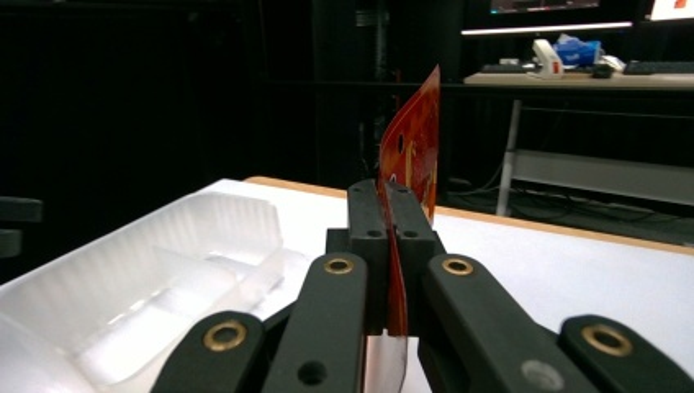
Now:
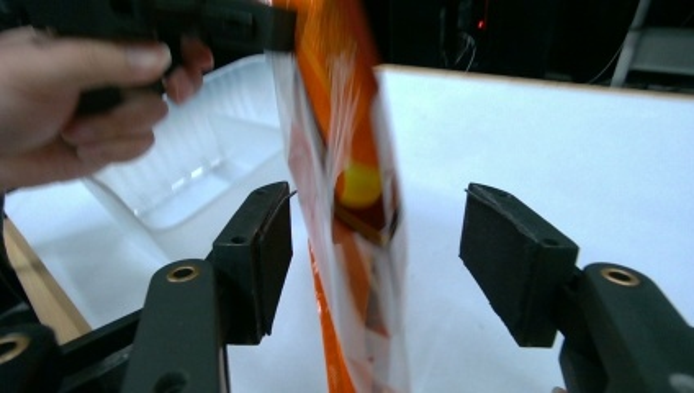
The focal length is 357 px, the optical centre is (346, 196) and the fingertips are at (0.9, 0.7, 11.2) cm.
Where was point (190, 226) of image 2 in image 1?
[144, 379]
